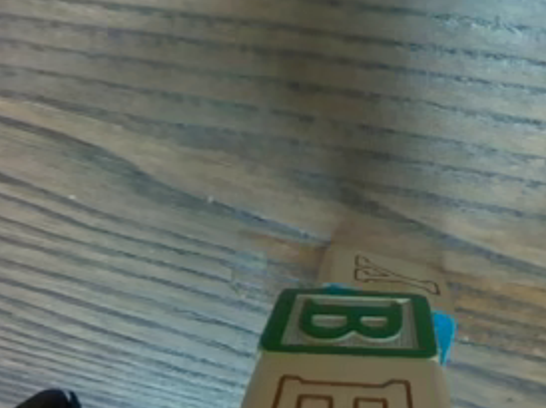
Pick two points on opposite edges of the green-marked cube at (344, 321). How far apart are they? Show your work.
Actual size ≈ 2.8 cm
Opposite edges: (270, 319), (432, 325)
Size in pixels = sqrt((432 - 270)^2 + (325 - 319)^2) = 162 px
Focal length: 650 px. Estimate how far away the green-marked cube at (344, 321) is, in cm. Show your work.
Depth = focal length * actual size / size in pixels = 650 * 2.8 / 162 = 11.2 cm
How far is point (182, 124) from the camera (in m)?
0.16
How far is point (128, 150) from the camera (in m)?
0.16
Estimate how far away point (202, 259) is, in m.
0.16
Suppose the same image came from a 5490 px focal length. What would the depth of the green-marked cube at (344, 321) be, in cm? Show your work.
Depth = focal length * actual size / size in pixels = 5490 * 2.8 / 162 = 94.9 cm
